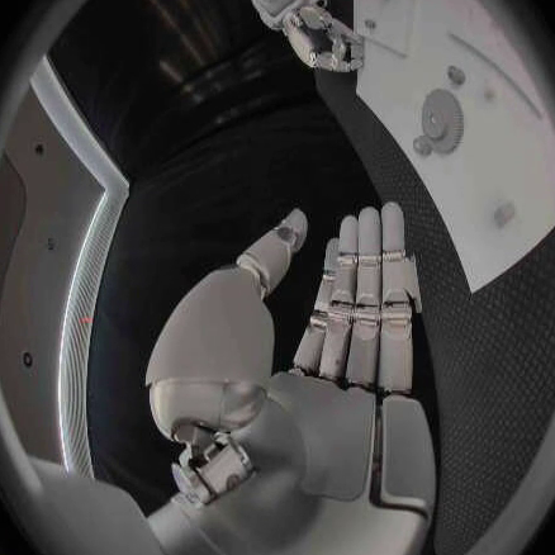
Q: Now determine: the point at (197,155) or the point at (376,155), which is farther from the camera?
A: The point at (197,155)
Q: Work out how far the point at (141,274) is from the camera's viewpoint.
A: Around 921 millimeters
Q: The point at (212,167) or the point at (142,306): which one is farther away from the camera?
A: The point at (212,167)
Q: Now find how far the point at (142,306) is from the point at (237,236).
A: Around 647 millimeters
